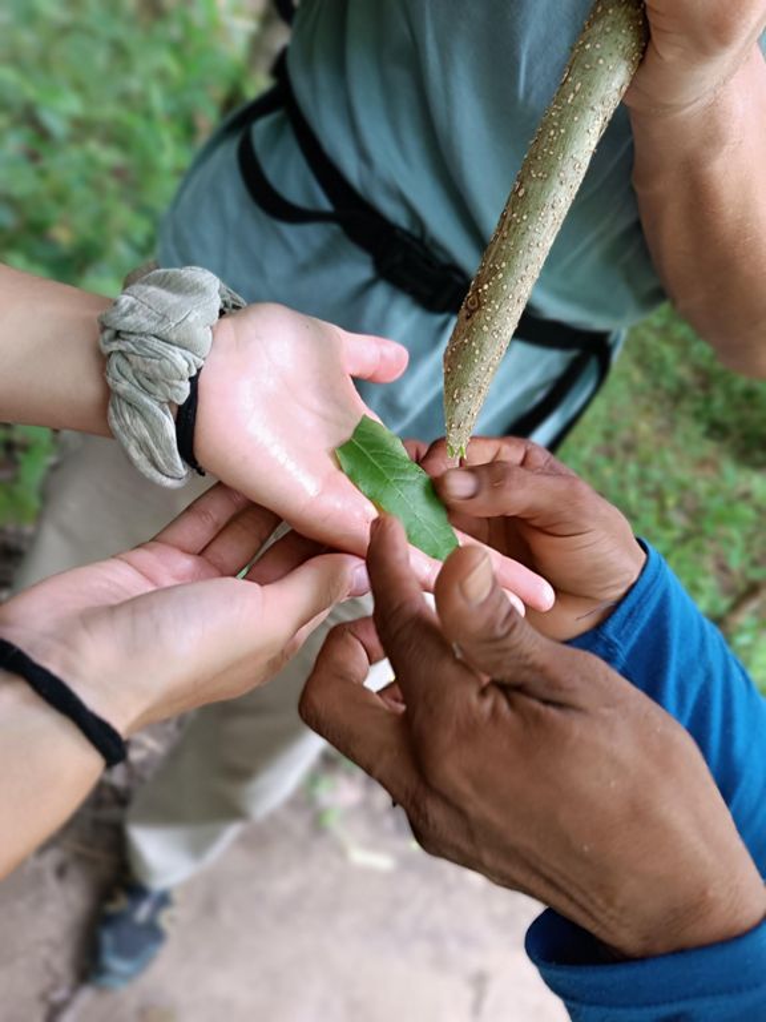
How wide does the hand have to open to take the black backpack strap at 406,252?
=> 3.5 cm
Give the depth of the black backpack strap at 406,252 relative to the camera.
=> 95.1 cm
